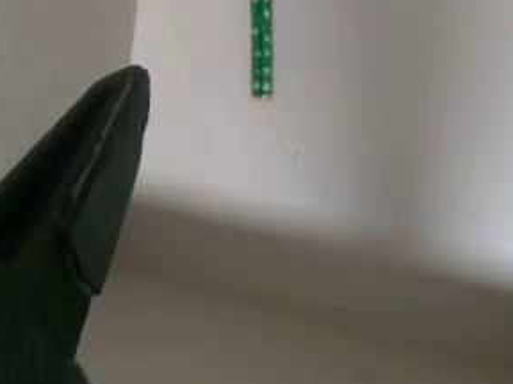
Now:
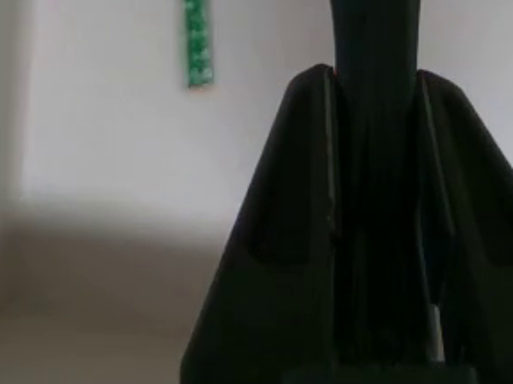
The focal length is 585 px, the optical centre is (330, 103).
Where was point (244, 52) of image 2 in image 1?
[298, 70]
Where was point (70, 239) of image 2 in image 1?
[155, 214]
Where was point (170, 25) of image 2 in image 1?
[240, 47]
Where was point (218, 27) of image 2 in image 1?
[276, 48]
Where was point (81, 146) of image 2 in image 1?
[167, 140]
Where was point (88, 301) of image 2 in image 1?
[166, 265]
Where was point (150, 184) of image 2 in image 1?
[219, 173]
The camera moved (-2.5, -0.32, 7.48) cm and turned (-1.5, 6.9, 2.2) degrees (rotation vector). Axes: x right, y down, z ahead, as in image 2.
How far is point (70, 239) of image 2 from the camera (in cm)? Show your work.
Same point in image 1: (155, 214)
Lens distortion: small
Without the rotation = (155, 214) rotated by (1.5, -6.9, -2.2) degrees = (80, 211)
Parallax in y = 211 - 239 = -28 px
Pixels from centre = 211 - 103 = 108 px
Depth = (focal length * move down - pixels from centre * move ahead) / parallax = (585 * (-0.32) - 108 * 7.48) / (-28) = (-187.2 - 807.84) / (-28) = -995.04 / (-28) = 35.5 cm
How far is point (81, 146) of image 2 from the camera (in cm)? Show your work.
Same point in image 1: (167, 140)
Lens distortion: small
Without the rotation = (167, 140) rotated by (1.5, -6.9, -2.2) degrees = (90, 134)
Parallax in y = 134 - 146 = -12 px
Pixels from centre = 134 - 103 = 31 px
Depth = (focal length * move down - pixels from centre * move ahead) / parallax = (585 * (-0.32) - 31 * 7.48) / (-12) = (-187.2 - 231.88) / (-12) = -419.08 / (-12) = 34.9 cm
